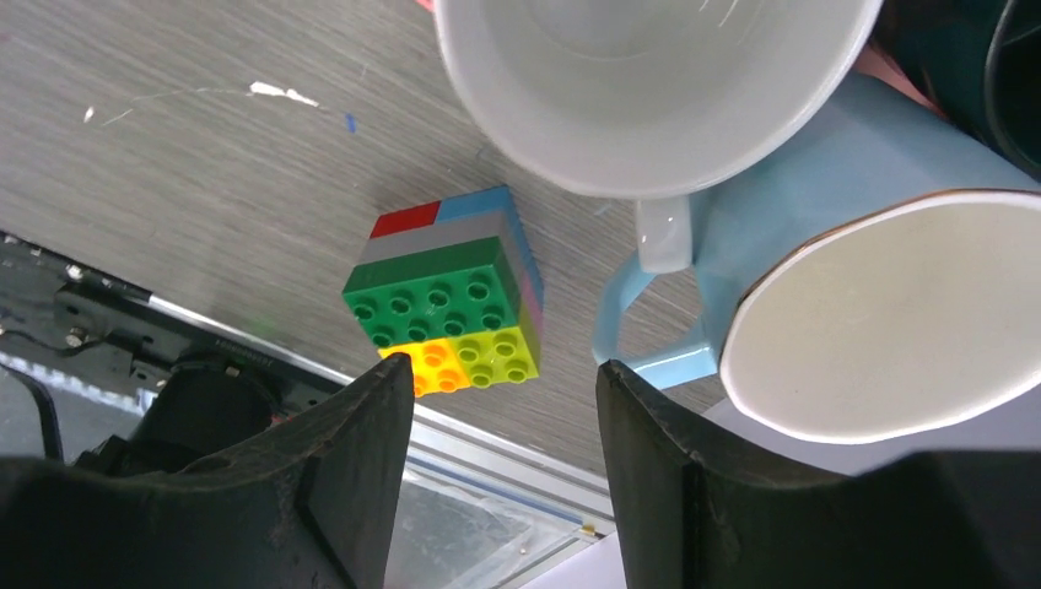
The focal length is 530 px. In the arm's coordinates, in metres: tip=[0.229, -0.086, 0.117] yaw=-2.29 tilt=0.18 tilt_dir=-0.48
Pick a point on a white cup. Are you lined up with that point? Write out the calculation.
White cup: at (634, 95)
Going straight down, the gripper lands at: (517, 180)
Error right in the image ≈ 0.035 m
Error up in the image ≈ 0.059 m
Image right, in the arm's axes = (cos(yaw), sin(yaw)) = (cos(-2.29), sin(-2.29)) = (-0.659, -0.752)
Image up, in the arm's axes = (-sin(yaw), cos(yaw)) = (0.752, -0.659)
Move = error right · image right + error up · image up = 0.035 · (-0.659, -0.752) + 0.059 · (0.752, -0.659) = (0.021, -0.065) m
New position = tip + move = (0.229, -0.086) + (0.021, -0.065) = (0.250, -0.151) m
Length of the move = √(0.021² + (-0.065)²) = 0.068 m
Lined up (within 0.02 m)? 0.068 ≥ 0.02, so no
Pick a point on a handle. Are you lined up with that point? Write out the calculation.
Handle: at (663, 215)
Going straight down, the gripper lands at: (517, 180)
Error right in the image ≈ 0.043 m
Error up in the image ≈ 0.034 m (as if seen from straight overhead; perspective puts the point's pixel below the landing spot)
Image right, in the arm's axes = (cos(yaw), sin(yaw)) = (cos(-2.29), sin(-2.29)) = (-0.659, -0.752)
Image up, in the arm's axes = (-sin(yaw), cos(yaw)) = (0.752, -0.659)
Move = error right · image right + error up · image up = 0.043 · (-0.659, -0.752) + 0.034 · (0.752, -0.659) = (-0.003, -0.055) m
New position = tip + move = (0.229, -0.086) + (-0.003, -0.055) = (0.226, -0.141) m
Length of the move = √((-0.003)² + (-0.055)²) = 0.055 m
Lined up (within 0.02 m)? 0.055 ≥ 0.02, so no
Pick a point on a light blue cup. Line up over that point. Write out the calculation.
Light blue cup: at (858, 367)
Going straight down, the gripper lands at: (517, 180)
Error right in the image ≈ 0.103 m
Error up in the image ≈ -0.002 m
Image right, in the arm's axes = (cos(yaw), sin(yaw)) = (cos(-2.29), sin(-2.29)) = (-0.659, -0.752)
Image up, in the arm's axes = (-sin(yaw), cos(yaw)) = (0.752, -0.659)
Move = error right · image right + error up · image up = 0.103 · (-0.659, -0.752) + (-0.002) · (0.752, -0.659) = (-0.069, -0.076) m
New position = tip + move = (0.229, -0.086) + (-0.069, -0.076) = (0.160, -0.162) m
Length of the move = √((-0.069)² + (-0.076)²) = 0.103 m
Lined up before moving (within 0.02 m)? 0.103 ≥ 0.02, so no
